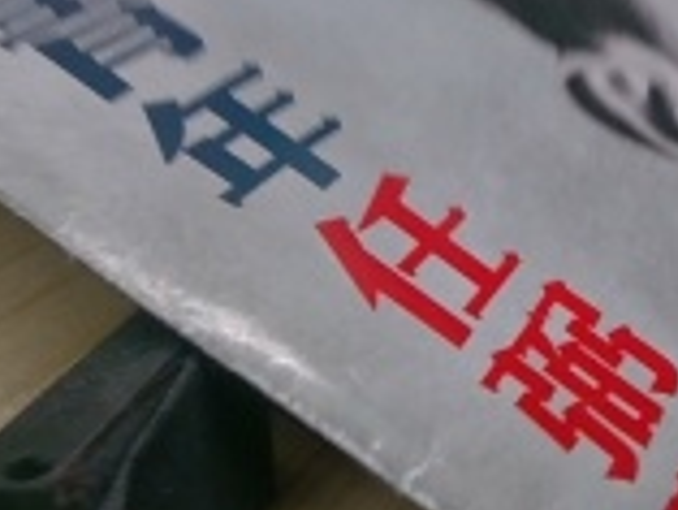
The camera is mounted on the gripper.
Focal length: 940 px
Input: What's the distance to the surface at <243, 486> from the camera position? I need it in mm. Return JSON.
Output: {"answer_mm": 88}
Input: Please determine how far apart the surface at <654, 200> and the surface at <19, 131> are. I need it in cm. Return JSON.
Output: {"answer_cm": 7.0}
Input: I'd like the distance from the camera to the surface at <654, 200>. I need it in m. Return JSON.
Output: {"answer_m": 0.112}
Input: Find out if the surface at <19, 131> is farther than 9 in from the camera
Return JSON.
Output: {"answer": false}
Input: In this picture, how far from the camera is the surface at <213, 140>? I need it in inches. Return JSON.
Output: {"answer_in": 3.8}
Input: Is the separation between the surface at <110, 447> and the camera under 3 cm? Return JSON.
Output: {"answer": false}
